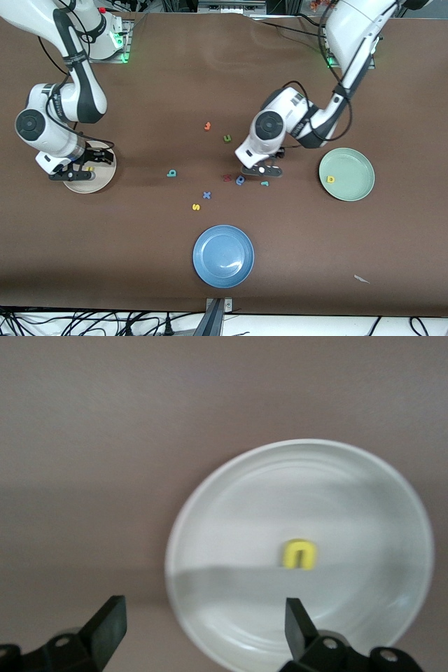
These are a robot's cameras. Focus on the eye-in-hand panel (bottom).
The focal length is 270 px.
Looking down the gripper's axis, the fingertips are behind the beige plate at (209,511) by 0.051 metres.
